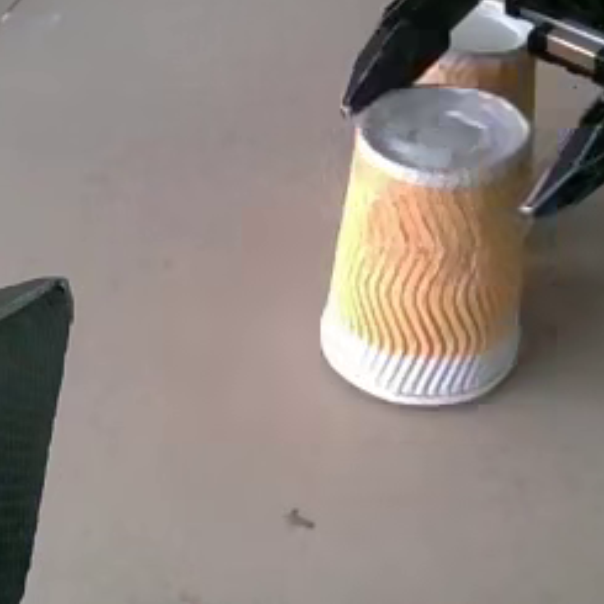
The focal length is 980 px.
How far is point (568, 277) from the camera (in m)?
0.37
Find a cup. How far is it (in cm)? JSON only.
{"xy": [422, 331], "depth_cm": 30.2}
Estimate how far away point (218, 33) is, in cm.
53.0
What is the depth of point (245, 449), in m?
0.30
